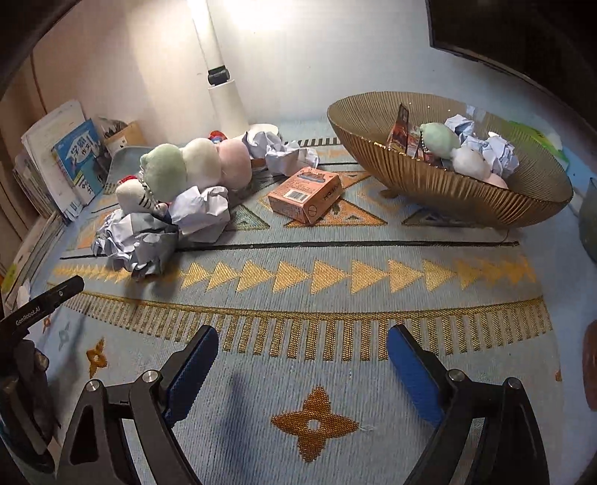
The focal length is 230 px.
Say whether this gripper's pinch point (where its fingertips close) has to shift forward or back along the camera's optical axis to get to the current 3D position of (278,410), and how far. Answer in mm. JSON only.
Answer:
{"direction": "back", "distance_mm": 22}

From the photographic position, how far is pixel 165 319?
6.14 inches

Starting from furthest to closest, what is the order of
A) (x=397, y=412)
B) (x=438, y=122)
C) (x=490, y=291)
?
(x=438, y=122) → (x=490, y=291) → (x=397, y=412)

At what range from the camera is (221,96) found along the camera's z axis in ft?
0.91

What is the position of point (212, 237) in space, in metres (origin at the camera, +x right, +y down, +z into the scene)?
(-0.080, -0.024, 0.196)

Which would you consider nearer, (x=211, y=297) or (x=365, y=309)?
(x=365, y=309)

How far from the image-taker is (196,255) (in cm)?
19.4

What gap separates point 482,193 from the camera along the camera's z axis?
0.310 feet

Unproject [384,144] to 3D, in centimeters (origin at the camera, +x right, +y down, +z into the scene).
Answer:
(10.8, -15.4, 25.4)

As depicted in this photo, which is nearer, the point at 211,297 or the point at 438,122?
the point at 211,297

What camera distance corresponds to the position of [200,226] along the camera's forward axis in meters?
0.18

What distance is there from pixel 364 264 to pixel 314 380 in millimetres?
87

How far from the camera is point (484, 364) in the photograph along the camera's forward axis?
9.8 cm

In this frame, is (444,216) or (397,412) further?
(444,216)

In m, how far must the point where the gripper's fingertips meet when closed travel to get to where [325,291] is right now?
0.03

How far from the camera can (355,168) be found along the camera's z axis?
0.795 ft

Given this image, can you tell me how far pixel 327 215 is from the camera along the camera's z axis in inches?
7.81

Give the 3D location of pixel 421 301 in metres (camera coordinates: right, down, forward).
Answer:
(0.079, 0.024, 0.134)

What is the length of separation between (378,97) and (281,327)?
30.3 centimetres

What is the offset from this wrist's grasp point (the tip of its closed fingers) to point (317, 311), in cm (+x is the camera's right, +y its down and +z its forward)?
(0.9, -0.6, 1.4)

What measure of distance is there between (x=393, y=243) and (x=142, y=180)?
22.1 centimetres

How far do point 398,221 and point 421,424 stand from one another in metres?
0.15

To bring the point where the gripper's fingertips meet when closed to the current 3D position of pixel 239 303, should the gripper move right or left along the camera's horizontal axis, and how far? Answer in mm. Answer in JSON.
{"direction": "left", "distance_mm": 44}

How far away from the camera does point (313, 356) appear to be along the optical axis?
4.94 inches

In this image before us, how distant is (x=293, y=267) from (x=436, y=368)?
0.12 m

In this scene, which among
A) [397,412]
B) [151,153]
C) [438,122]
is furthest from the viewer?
[438,122]

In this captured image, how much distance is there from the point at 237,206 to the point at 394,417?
0.23m
